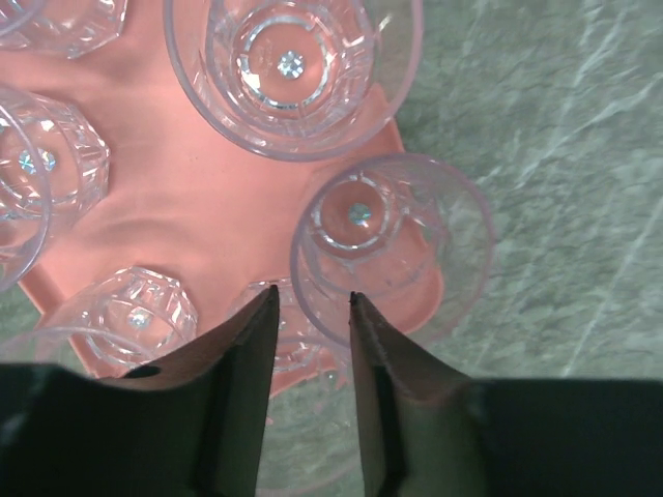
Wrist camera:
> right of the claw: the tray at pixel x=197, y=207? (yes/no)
No.
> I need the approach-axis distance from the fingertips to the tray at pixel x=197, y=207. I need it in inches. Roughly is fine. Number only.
3
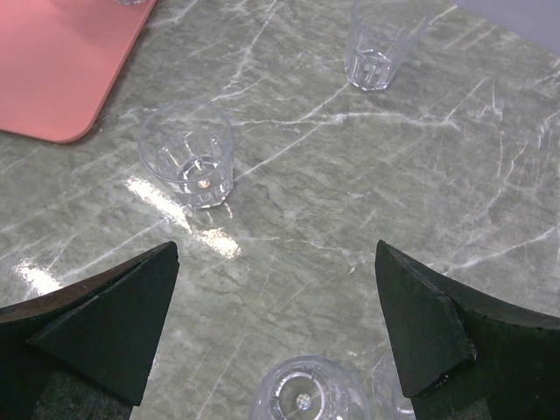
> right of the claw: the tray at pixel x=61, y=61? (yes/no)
No.
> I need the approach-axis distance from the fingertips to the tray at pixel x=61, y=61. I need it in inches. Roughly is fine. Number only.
13
